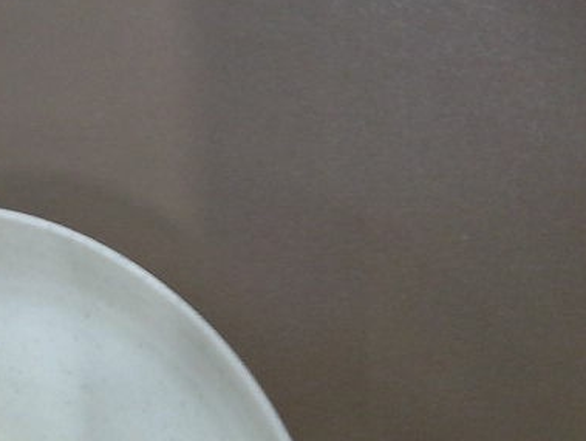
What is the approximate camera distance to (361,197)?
0.173 m

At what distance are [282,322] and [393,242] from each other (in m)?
0.033

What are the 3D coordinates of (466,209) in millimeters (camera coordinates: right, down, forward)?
(41, -2, 170)

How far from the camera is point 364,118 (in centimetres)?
17.4

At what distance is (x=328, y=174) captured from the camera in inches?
6.88

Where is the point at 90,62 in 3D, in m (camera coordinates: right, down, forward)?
(-0.052, -0.040, 0.185)

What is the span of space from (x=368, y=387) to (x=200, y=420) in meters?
0.041

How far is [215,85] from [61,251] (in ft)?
0.182

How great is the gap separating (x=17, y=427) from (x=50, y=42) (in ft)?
0.322

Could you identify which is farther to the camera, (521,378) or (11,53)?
(11,53)

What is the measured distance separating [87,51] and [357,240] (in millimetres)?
85

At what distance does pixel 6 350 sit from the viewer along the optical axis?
17.0cm

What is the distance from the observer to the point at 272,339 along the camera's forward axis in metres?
0.174

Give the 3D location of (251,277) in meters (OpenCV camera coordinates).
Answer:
(-0.010, 0.014, 0.176)

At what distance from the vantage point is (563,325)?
165mm

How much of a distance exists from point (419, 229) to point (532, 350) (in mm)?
38

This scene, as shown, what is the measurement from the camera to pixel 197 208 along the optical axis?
17.9cm

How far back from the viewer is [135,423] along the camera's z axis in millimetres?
165

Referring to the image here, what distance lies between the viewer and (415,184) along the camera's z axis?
6.76 inches
